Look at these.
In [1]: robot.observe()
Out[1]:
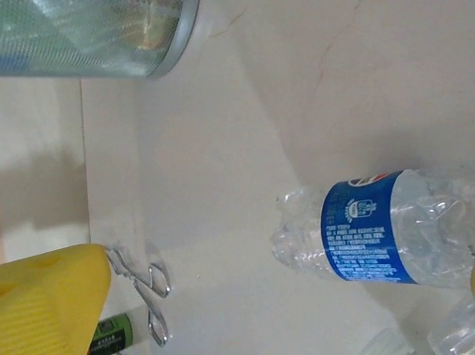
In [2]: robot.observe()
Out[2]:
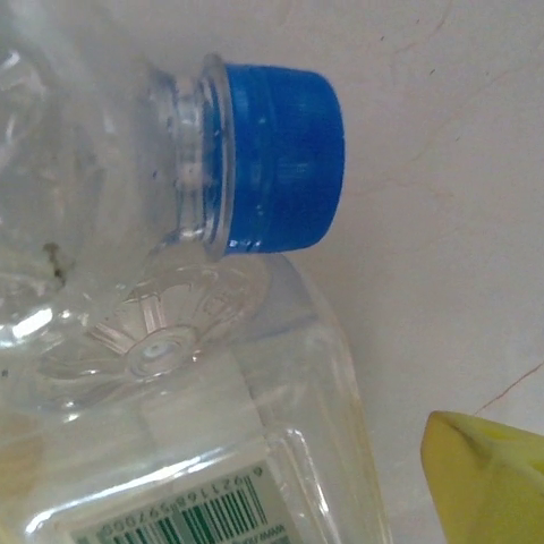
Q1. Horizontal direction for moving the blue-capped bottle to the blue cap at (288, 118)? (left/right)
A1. right

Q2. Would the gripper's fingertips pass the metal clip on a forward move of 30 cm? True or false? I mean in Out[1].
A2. true

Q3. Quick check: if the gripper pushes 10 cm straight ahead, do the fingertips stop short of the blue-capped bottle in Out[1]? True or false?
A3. false

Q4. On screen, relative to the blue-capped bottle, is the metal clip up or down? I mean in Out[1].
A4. down

